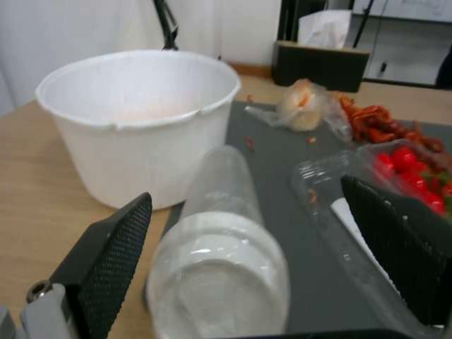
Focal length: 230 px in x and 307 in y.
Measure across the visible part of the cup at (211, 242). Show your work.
True span ≈ 6.8 cm
Opposite edges: (158, 246), (273, 238)
Apparent span = √((273 - 158)² + (246 - 238)²) = 115 px
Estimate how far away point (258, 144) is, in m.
0.381
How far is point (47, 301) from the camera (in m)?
0.059
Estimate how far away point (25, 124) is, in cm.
39.0
